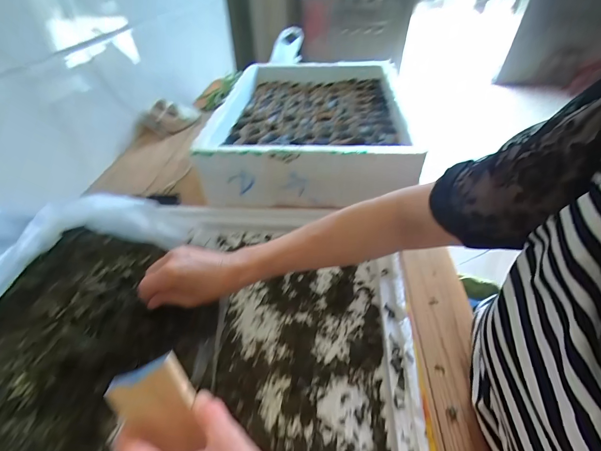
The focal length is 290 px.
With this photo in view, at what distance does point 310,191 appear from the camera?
1.633 feet

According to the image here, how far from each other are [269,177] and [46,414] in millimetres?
380

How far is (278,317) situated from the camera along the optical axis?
1.322ft

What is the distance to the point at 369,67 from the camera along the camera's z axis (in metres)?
0.801

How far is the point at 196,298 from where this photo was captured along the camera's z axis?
336 mm

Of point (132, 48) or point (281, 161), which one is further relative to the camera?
point (132, 48)

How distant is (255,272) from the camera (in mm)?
347

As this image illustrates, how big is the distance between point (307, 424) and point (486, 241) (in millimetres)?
265

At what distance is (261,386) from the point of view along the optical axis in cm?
34.0

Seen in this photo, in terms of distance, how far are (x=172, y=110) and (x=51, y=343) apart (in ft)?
2.243

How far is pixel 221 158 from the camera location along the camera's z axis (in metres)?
0.458

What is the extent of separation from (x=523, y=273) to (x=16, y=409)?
472 millimetres

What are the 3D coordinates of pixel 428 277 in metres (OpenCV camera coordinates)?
(0.207, 0.084, 0.477)

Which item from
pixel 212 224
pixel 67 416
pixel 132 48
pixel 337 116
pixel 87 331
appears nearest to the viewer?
pixel 67 416

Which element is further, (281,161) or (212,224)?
(212,224)

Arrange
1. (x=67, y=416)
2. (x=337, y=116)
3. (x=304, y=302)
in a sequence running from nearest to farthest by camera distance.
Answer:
1. (x=67, y=416)
2. (x=304, y=302)
3. (x=337, y=116)

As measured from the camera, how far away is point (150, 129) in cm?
73.0

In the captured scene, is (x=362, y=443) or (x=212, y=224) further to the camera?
(x=212, y=224)

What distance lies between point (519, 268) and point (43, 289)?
532 millimetres

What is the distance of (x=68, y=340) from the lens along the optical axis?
31.7 centimetres

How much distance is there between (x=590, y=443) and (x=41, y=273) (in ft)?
1.847

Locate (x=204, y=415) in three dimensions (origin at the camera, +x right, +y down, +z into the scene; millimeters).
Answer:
(-78, 156, 241)

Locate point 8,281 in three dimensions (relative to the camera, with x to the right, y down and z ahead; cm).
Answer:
(-30.4, 5.9, 30.7)
